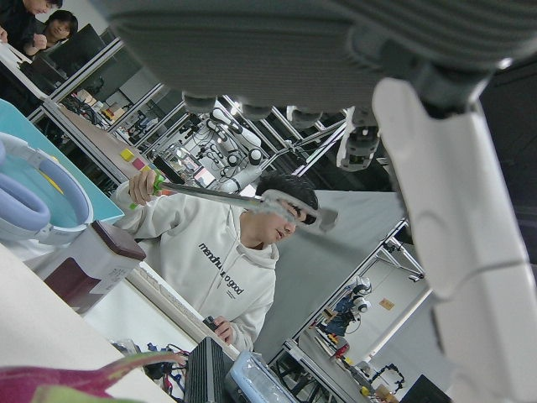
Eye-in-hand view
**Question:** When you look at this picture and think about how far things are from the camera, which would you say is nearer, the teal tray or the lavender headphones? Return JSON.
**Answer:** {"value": "lavender headphones"}

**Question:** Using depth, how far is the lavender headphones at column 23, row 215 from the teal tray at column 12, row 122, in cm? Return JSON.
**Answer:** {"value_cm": 46.2}

